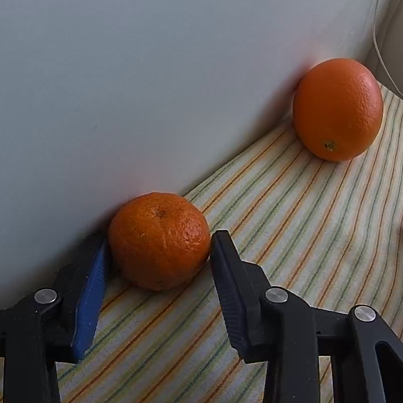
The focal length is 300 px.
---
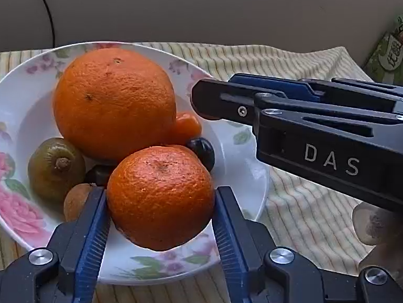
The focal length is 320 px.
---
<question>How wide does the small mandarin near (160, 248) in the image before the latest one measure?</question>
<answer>3.6 cm</answer>
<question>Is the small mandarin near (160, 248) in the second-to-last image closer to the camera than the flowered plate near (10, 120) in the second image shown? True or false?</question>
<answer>true</answer>
